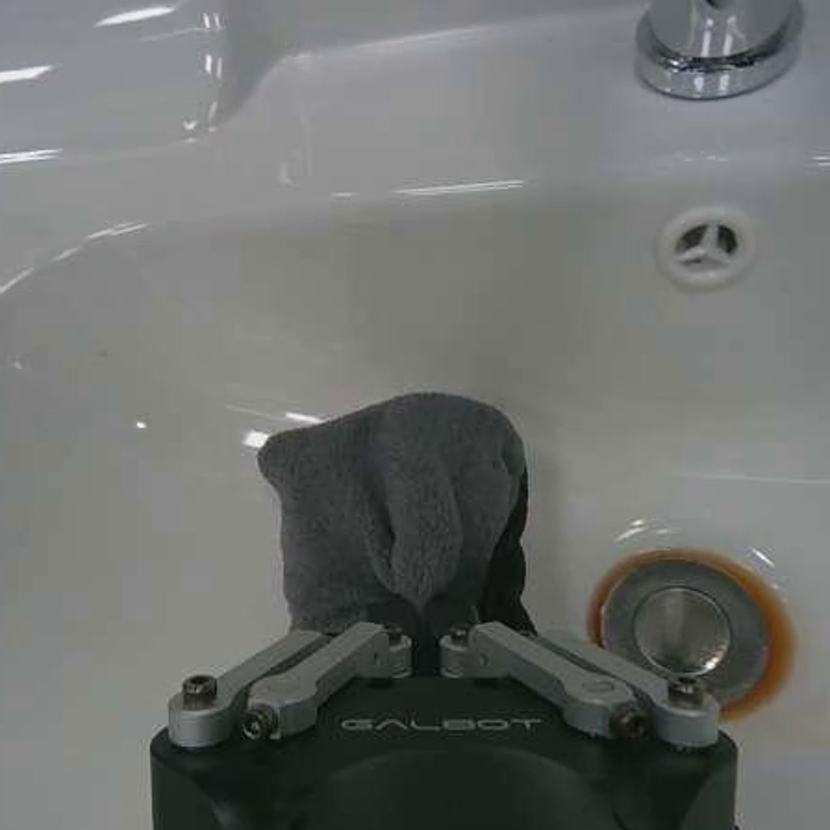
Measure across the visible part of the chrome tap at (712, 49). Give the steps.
True size ≈ 4.7 cm
Opposite edges: (638, 49), (793, 49)
Apparent size = 793 − 638 = 155 px
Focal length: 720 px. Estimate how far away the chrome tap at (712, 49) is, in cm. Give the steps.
Distance = focal length × true size ÷ apparent size = 720 × 4.7 ÷ 155 = 21.8 cm
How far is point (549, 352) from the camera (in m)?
0.27
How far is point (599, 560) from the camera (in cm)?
28.5
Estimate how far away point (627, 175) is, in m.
0.23
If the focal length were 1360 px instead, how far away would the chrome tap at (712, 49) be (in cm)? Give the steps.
Distance = focal length × true size ÷ apparent size = 1360 × 4.7 ÷ 155 = 41.2 cm
